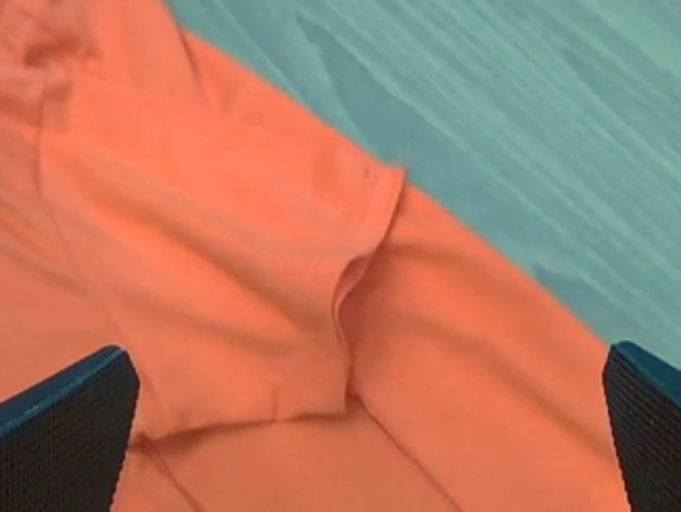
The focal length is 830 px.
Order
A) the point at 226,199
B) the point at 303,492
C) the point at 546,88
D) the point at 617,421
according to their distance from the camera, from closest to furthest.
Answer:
the point at 617,421 < the point at 303,492 < the point at 226,199 < the point at 546,88

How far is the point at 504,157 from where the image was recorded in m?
0.399

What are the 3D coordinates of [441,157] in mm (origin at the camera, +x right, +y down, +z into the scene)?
(50, -48, 402)

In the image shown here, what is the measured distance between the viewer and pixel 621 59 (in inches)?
16.39

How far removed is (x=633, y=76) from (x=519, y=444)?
199 mm

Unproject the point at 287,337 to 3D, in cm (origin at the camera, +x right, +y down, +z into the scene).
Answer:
(-2.2, 3.4, 35.1)

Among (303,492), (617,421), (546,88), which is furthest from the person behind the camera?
(546,88)

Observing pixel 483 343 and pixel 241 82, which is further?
pixel 241 82

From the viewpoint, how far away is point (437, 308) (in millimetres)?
367

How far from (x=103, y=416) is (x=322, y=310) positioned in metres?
0.192

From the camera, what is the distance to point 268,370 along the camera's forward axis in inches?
13.97

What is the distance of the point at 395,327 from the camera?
36.4 centimetres

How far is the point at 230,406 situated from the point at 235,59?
0.618ft

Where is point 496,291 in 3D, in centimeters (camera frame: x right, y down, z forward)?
(7.0, 1.6, 36.6)

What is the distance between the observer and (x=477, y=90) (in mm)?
417

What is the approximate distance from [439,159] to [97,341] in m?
0.179

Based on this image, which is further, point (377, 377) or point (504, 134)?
point (504, 134)

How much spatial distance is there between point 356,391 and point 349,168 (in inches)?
4.18

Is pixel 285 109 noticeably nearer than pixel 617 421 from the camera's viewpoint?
No

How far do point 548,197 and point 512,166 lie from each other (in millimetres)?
24

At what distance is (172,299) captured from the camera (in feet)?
1.189

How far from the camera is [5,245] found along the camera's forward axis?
1.232 feet

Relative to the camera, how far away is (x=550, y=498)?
0.331m
